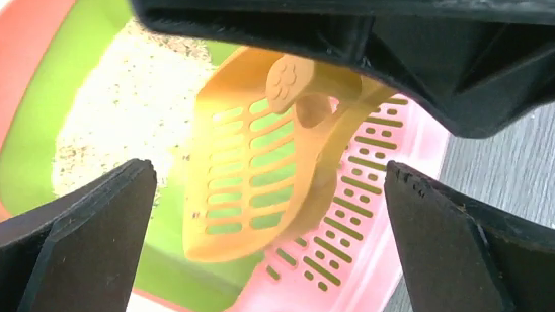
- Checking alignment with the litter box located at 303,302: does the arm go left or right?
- Right for the litter box located at 303,302.
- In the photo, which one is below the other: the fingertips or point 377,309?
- In the photo, point 377,309 is below the fingertips.
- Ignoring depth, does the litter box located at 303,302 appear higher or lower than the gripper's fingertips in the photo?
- The litter box located at 303,302 is lower in the photo.
